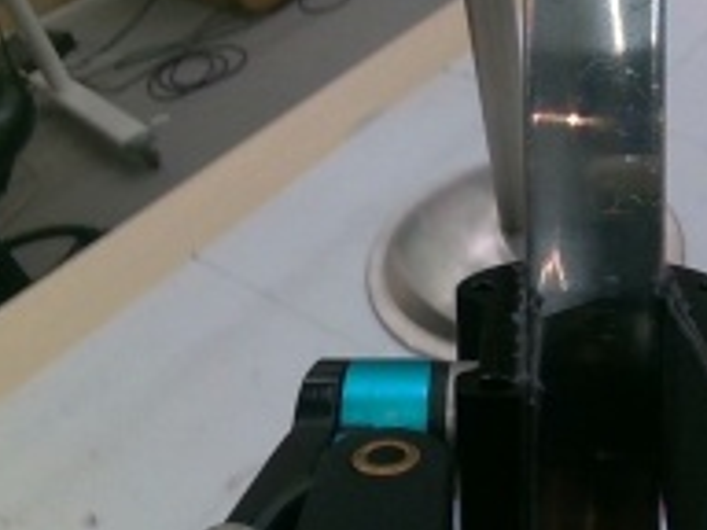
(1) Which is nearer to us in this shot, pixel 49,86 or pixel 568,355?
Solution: pixel 568,355
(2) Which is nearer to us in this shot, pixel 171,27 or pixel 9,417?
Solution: pixel 9,417
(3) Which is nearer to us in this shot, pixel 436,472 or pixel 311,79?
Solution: pixel 436,472
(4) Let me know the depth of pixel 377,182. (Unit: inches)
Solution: 17.5 in
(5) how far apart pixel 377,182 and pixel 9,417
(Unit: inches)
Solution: 8.1 in
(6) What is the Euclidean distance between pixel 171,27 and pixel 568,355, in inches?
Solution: 91.2 in
